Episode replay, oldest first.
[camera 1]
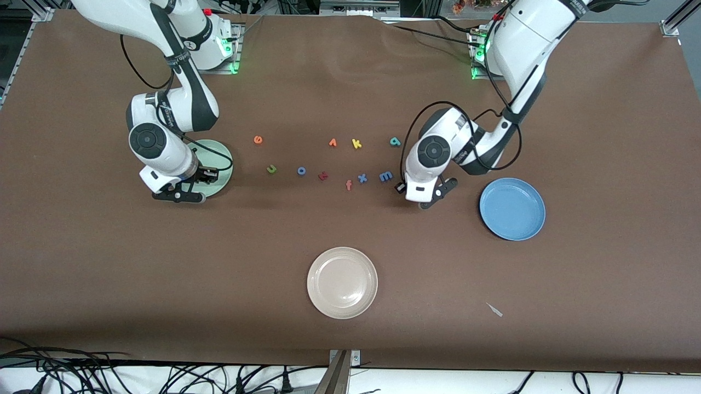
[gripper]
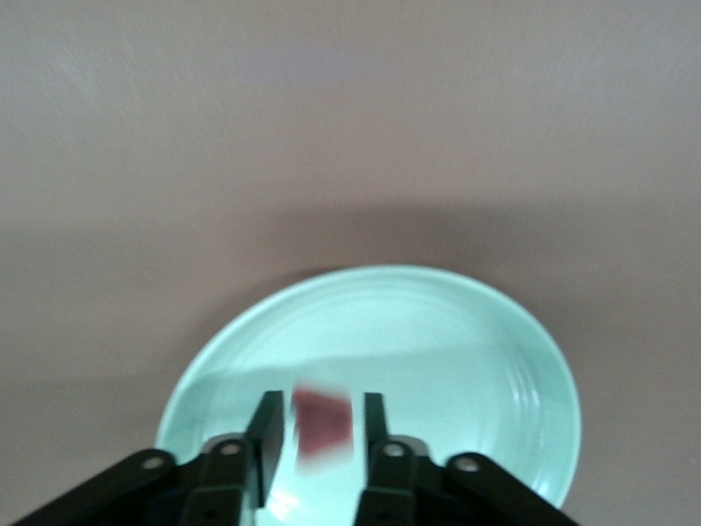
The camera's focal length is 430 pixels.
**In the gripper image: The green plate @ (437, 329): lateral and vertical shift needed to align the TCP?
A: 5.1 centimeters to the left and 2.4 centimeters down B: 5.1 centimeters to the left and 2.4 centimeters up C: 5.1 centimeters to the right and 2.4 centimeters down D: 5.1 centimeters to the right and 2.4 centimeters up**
D

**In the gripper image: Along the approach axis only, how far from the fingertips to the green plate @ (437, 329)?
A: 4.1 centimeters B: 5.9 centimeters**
A

